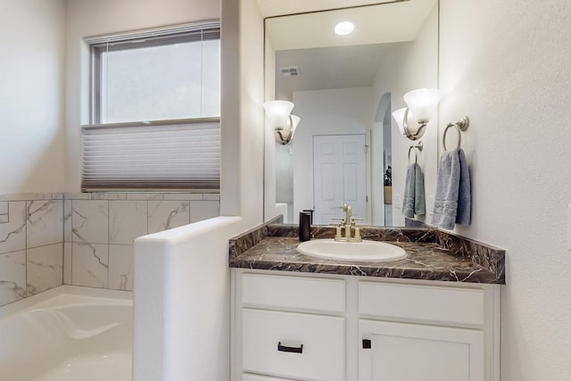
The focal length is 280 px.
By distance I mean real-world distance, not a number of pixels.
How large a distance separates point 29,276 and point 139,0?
2.04 metres

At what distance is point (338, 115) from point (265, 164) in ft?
1.93

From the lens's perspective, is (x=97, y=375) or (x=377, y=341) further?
(x=97, y=375)

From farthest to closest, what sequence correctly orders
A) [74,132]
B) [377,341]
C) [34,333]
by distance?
[74,132] → [34,333] → [377,341]

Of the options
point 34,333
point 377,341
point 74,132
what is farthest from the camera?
point 74,132

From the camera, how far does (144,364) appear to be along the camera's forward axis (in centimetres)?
89

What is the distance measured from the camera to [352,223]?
5.62 feet

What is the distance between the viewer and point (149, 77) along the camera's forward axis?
2076mm

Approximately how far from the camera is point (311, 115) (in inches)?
74.9

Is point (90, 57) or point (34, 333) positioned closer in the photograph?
point (34, 333)

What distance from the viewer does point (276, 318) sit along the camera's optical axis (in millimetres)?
1233

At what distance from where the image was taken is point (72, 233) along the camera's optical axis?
206 centimetres

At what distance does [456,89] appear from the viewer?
140 centimetres

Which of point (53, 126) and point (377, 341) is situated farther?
point (53, 126)

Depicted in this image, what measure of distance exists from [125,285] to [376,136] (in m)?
2.04

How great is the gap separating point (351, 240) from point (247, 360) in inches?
32.0

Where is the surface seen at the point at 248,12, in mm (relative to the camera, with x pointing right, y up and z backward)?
(-204, 981, -1523)

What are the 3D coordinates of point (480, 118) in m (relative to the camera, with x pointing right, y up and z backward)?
(0.82, 0.31, -1.17)

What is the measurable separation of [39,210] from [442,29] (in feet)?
9.12

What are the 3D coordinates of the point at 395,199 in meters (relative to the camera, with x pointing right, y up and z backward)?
(0.70, -0.06, -1.76)

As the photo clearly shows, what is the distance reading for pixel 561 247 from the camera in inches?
29.6

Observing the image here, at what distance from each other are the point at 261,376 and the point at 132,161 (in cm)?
166

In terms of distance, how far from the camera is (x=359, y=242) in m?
1.59
